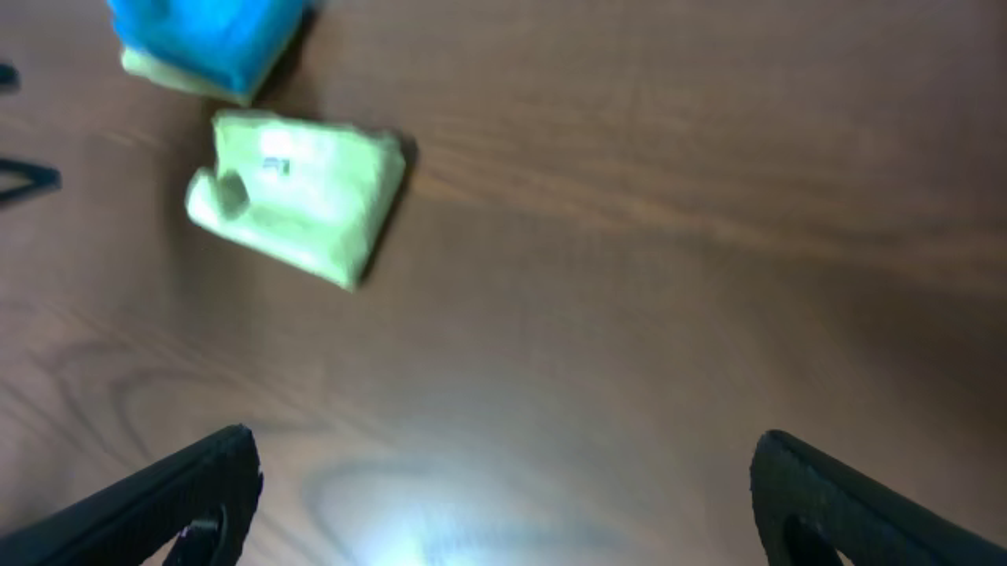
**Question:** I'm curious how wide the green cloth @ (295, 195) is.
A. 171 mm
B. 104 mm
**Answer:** B. 104 mm

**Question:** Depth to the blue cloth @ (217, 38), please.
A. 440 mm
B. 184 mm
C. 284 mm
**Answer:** A. 440 mm

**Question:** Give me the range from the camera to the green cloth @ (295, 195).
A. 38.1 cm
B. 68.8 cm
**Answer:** A. 38.1 cm

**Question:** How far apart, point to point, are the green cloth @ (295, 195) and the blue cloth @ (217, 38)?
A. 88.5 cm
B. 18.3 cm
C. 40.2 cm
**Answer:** B. 18.3 cm

